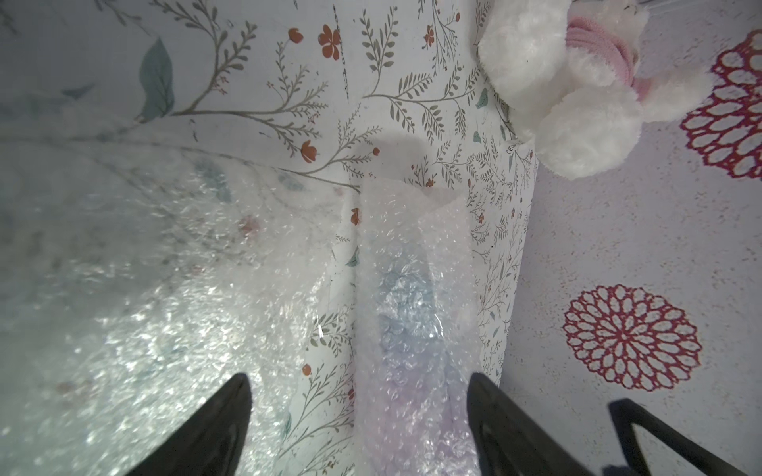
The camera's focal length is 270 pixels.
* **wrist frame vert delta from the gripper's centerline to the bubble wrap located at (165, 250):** Up 3.2 centimeters.
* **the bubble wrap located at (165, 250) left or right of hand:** Left.
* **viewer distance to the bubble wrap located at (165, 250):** 11.3 centimeters.
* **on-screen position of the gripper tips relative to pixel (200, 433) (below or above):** Above.
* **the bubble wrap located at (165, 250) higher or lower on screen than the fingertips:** Higher.
